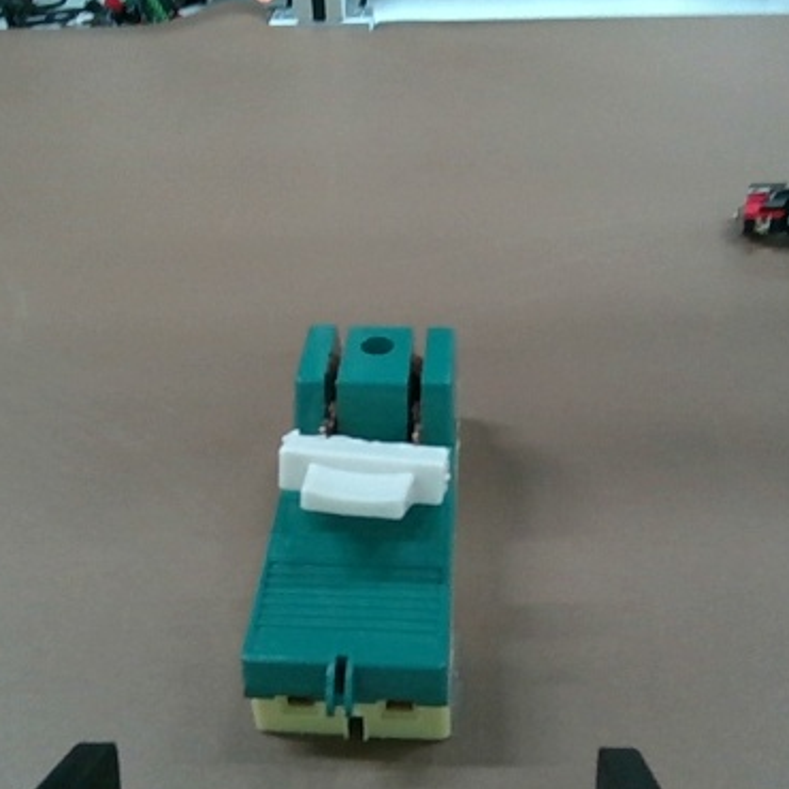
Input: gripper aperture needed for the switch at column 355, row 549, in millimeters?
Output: 43 millimeters
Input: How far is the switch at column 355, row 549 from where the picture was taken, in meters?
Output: 0.188 meters
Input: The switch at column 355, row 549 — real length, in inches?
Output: 4.2 inches
